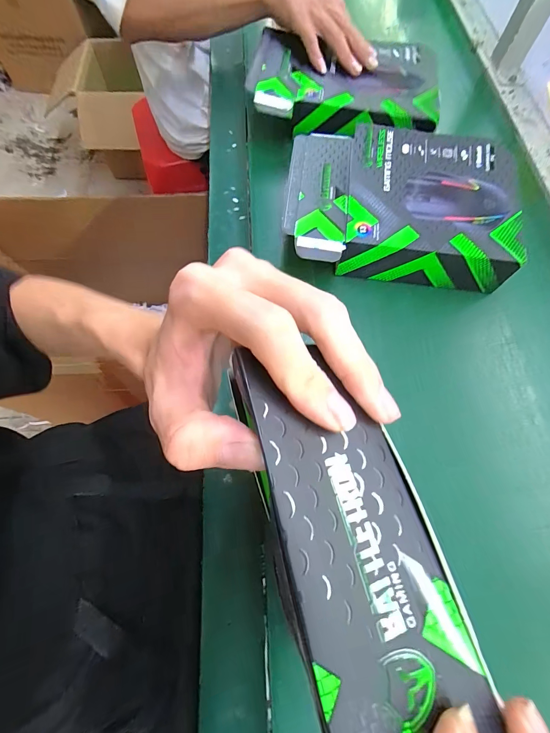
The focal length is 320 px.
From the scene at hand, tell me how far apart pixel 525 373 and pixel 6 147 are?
6.864ft

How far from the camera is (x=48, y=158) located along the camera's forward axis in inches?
55.55

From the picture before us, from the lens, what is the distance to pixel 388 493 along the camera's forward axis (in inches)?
4.52

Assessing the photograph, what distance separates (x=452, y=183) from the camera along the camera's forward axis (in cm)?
34.5

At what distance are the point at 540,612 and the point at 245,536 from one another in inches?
9.51

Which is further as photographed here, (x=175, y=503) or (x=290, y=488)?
(x=175, y=503)

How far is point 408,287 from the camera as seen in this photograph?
1.206ft

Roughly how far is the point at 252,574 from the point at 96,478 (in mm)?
219

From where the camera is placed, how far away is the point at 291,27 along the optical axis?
468 millimetres

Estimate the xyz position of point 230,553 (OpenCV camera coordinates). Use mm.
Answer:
(-39, 163, 279)

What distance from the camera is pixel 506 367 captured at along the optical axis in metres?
0.335

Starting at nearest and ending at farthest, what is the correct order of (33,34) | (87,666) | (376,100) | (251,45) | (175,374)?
1. (175,374)
2. (87,666)
3. (376,100)
4. (251,45)
5. (33,34)

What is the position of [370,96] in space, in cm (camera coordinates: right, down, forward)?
(12.4, -34.9, 41.4)

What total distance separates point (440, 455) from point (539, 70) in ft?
2.183

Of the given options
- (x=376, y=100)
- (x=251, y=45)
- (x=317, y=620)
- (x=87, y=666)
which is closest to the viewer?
(x=317, y=620)

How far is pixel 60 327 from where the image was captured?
0.241 m

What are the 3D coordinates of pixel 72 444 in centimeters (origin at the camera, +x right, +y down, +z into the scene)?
(-24.5, 9.5, 38.8)

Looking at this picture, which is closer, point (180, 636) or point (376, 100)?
point (180, 636)

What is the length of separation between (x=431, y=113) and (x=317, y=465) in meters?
0.488

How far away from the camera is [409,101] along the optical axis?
40.7 cm

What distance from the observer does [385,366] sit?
1.195 feet

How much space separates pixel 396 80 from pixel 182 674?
30.80 inches

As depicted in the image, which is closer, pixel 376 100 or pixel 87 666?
pixel 87 666
